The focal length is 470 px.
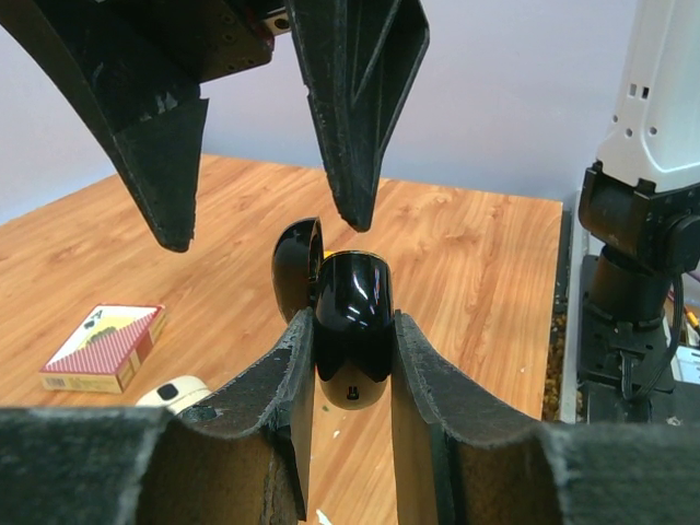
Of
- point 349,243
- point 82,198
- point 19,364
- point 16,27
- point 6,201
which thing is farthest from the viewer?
point 82,198

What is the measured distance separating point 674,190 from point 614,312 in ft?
0.403

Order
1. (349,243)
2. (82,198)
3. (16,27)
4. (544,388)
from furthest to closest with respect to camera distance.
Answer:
(82,198) > (349,243) > (16,27) > (544,388)

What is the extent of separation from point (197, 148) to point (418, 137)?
593 mm

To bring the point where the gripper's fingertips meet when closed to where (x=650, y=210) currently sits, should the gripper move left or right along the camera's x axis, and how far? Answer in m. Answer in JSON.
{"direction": "right", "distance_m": 0.219}

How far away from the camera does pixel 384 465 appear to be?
0.318 meters

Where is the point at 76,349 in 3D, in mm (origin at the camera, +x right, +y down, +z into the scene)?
(-228, 73, 397)

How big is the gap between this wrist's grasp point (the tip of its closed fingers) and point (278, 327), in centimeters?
30.8

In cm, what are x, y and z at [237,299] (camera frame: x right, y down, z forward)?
(-11.5, 3.8, 48.8)

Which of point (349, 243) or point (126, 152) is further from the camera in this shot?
point (349, 243)

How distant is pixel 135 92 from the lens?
172mm

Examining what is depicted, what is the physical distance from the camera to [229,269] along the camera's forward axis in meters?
0.536

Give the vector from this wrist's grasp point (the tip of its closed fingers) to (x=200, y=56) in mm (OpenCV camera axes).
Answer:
(-62, -101, 40)

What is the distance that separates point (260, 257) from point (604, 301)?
0.363 m

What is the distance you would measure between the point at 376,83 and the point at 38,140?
71.3cm

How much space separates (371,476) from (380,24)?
0.889 ft

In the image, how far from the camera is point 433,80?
695mm

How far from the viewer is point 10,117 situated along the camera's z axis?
2.133ft

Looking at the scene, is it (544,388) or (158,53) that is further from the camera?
(158,53)

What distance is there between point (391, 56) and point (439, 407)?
0.129 m

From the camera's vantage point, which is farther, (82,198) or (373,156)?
(82,198)

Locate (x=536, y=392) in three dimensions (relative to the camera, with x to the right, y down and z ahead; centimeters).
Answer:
(3.9, 2.7, 9.8)

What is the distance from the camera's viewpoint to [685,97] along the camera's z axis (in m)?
0.309

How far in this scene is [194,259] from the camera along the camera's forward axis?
557 mm

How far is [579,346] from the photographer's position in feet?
1.333

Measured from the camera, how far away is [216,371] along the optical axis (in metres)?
0.128

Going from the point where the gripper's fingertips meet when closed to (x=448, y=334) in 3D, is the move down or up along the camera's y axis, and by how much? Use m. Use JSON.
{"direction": "down", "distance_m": 0.047}
